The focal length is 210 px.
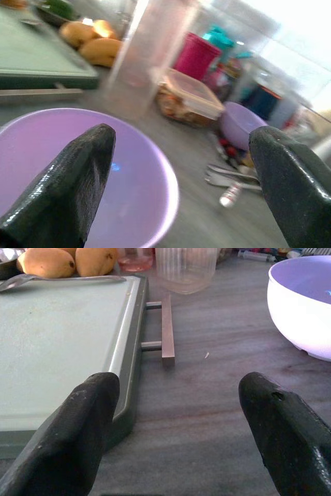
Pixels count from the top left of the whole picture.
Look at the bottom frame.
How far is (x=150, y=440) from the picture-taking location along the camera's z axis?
4.95 inches

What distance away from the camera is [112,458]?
118 millimetres

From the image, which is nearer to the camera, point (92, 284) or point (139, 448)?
point (139, 448)

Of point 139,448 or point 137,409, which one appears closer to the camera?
point 139,448

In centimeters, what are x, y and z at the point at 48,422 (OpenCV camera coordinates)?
(-3.5, 1.6, 6.2)

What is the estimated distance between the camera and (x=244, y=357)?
0.182 m

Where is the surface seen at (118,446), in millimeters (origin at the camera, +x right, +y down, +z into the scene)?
(-28, 46, 124)

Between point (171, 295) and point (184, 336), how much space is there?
11.2 cm

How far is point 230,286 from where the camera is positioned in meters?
0.311

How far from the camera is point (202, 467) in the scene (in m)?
0.113

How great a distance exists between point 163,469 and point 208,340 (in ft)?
0.430

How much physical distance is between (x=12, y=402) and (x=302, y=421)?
0.150 m

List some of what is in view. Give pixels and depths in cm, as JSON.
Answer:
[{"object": "green tray", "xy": [61, 346], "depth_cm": 17.8}]

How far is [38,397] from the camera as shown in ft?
0.428

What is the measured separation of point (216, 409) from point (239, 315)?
0.143 metres

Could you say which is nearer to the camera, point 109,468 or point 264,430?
point 264,430

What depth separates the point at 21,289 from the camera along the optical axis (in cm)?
28.6

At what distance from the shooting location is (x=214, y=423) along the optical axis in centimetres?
13.3
